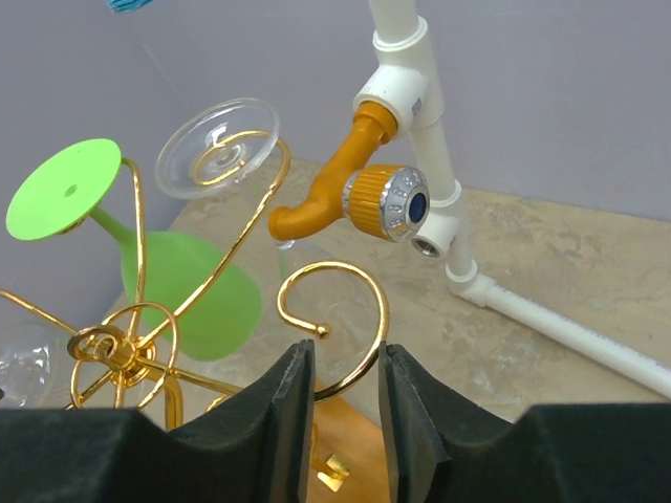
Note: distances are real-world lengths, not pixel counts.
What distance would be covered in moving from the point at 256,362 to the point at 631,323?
415 mm

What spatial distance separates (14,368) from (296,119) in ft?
1.619

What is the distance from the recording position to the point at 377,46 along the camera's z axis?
0.889 feet

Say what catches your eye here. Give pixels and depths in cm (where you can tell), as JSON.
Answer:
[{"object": "empty curled hook", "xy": [386, 314]}, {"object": "white pipe", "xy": [574, 335], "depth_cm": 42.8}, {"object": "orange tap", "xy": [363, 193], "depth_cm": 22.5}]

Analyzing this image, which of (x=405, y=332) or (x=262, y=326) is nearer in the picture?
(x=405, y=332)

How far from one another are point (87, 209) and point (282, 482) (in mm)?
202

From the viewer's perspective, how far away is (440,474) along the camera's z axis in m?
0.069

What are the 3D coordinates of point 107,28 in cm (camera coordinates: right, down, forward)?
(-30.6, -30.0, 62.2)

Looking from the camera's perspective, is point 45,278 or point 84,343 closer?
point 84,343

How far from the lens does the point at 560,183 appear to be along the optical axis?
51.9cm

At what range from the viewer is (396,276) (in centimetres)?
55.8

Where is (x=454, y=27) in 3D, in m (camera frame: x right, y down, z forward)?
(0.114, -0.214, 0.429)

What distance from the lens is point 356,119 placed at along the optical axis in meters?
0.276

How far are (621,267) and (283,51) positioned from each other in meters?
0.463

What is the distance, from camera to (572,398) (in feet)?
1.381

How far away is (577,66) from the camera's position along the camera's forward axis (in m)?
0.400

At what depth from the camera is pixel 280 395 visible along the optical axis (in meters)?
0.104
